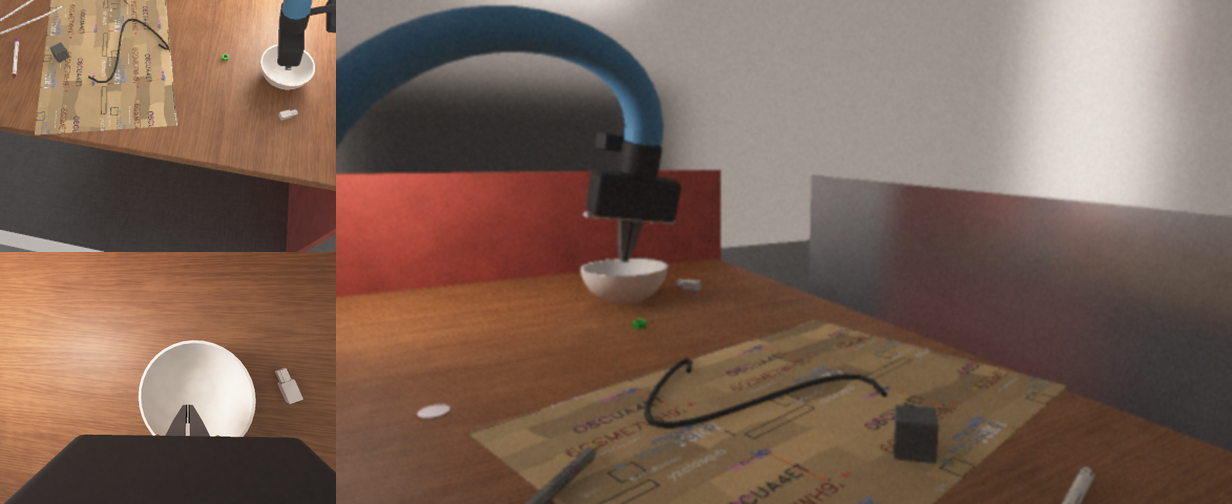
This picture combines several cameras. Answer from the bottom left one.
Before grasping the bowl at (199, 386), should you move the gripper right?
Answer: yes
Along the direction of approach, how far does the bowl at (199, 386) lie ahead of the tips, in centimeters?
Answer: 5.7 cm
